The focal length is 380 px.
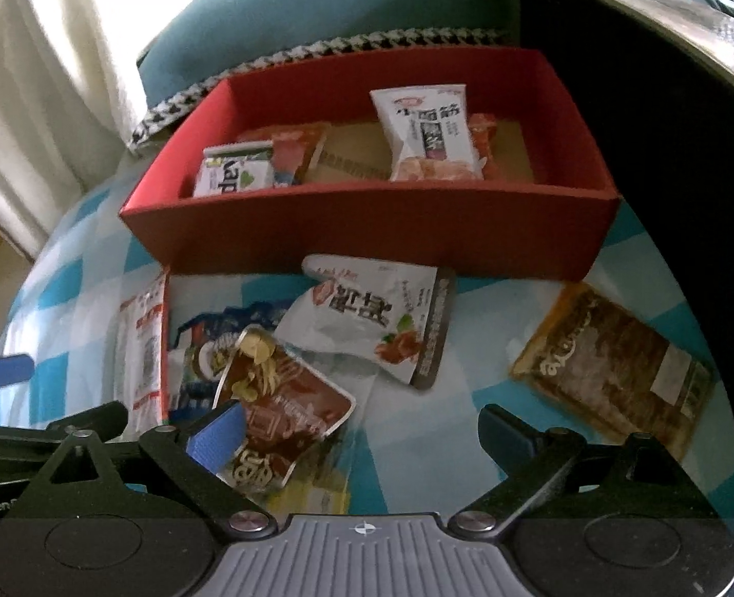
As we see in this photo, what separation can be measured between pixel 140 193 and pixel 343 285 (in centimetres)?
15.4

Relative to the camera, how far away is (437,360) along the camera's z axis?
0.183 meters

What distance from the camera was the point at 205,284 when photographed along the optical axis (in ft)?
0.789

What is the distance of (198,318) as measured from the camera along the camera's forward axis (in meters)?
0.220

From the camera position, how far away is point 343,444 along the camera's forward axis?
17.0cm

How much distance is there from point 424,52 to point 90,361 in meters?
0.350

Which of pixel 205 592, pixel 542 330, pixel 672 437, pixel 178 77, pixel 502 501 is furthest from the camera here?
pixel 178 77

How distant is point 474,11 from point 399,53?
0.111 meters

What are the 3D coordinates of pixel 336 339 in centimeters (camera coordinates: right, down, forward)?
(-1.5, 2.1, 19.5)

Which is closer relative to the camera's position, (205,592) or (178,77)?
(205,592)

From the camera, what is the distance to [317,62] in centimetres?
28.4

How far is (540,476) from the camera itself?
0.066 m

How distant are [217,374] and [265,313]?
1.74 inches

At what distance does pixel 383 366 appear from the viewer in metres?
0.187

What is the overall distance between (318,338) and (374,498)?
85 millimetres

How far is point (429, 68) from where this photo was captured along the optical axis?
275 mm

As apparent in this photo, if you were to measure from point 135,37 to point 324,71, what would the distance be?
7.70 inches

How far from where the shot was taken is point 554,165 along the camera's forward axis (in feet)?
0.754

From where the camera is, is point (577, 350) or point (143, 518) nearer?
point (143, 518)

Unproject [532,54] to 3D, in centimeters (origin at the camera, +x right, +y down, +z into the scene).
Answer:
(13.5, -20.3, 24.6)

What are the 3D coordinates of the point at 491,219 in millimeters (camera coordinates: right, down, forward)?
(61, -39, 177)

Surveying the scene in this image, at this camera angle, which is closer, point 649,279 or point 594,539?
point 594,539

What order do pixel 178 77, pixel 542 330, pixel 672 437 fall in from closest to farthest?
pixel 672 437, pixel 542 330, pixel 178 77
